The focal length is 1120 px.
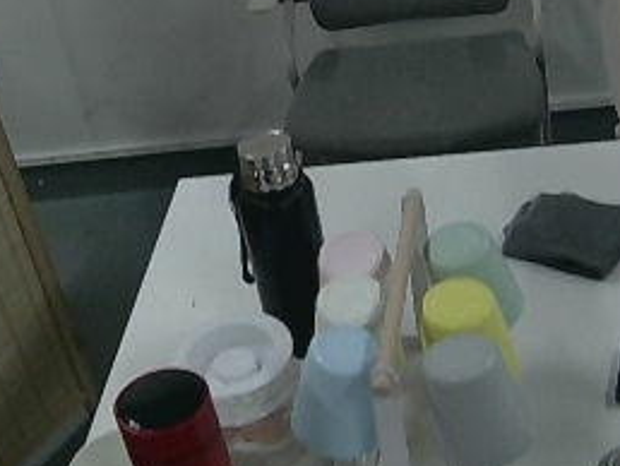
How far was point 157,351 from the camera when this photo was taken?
1.154 meters

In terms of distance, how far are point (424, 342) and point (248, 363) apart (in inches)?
7.14

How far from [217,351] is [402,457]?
0.228 m

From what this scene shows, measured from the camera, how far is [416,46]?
7.750 ft

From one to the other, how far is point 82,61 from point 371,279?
1.941m

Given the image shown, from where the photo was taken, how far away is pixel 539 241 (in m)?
1.142

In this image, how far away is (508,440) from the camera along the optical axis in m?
0.853

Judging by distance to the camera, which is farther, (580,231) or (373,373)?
(580,231)

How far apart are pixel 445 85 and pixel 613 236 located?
1106 mm

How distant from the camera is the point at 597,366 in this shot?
39.67 inches

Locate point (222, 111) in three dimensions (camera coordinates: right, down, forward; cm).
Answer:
(-21.9, -30.3, 277.1)

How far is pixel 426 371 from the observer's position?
0.844 m

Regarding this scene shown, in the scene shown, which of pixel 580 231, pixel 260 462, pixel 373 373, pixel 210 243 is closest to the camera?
pixel 373 373

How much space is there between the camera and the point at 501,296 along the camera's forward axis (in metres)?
0.973

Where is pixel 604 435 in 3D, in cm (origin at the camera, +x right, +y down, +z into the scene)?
(23.9, 16.6, 93.8)

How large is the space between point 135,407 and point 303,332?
14.62 inches

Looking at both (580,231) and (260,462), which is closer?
(260,462)

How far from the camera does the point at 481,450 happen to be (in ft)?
2.800

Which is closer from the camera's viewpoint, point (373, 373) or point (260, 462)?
point (373, 373)

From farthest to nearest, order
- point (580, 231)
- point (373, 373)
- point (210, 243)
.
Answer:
point (210, 243)
point (580, 231)
point (373, 373)

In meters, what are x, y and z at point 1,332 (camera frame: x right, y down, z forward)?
(-0.532, 0.172, 1.903)

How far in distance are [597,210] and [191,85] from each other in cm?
170.5

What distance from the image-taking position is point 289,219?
104.0 centimetres
